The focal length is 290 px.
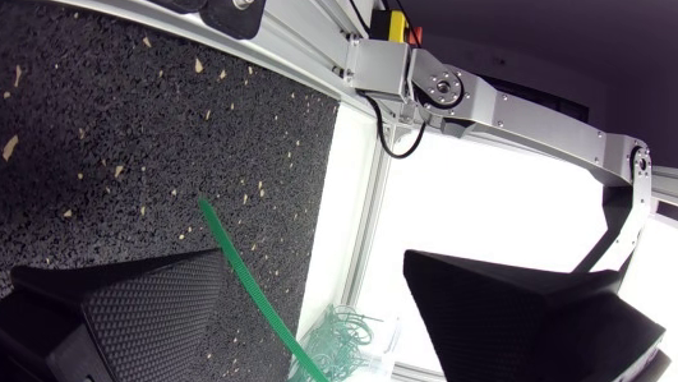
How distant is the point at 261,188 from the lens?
230 mm

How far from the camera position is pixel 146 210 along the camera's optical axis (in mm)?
124

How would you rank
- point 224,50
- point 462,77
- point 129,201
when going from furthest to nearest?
point 462,77 → point 224,50 → point 129,201

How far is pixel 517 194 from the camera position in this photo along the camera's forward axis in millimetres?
635

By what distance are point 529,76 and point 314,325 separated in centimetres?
286.7

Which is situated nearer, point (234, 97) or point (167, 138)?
point (167, 138)

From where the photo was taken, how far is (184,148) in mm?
142

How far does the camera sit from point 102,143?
3.64 inches

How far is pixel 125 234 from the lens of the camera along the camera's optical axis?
4.48 inches

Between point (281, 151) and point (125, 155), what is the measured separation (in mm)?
150

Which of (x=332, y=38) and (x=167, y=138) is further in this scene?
(x=332, y=38)

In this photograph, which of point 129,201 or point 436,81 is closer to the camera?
point 129,201

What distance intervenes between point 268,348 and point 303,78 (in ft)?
1.03

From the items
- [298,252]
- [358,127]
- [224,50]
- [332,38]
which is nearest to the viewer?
[224,50]

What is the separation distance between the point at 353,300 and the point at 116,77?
0.78 m

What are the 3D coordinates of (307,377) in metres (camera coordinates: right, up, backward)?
(-0.051, -0.332, -0.437)

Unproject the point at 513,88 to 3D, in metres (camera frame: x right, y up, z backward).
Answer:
(1.679, 0.943, -2.274)

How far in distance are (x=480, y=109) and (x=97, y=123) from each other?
303 millimetres

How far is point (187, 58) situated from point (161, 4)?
2.12 inches

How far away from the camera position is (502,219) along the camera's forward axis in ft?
2.15

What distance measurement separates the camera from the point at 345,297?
774mm

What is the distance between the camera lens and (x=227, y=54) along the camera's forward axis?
152 mm

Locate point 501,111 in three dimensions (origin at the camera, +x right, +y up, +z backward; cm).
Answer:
(17.0, 8.0, -26.1)
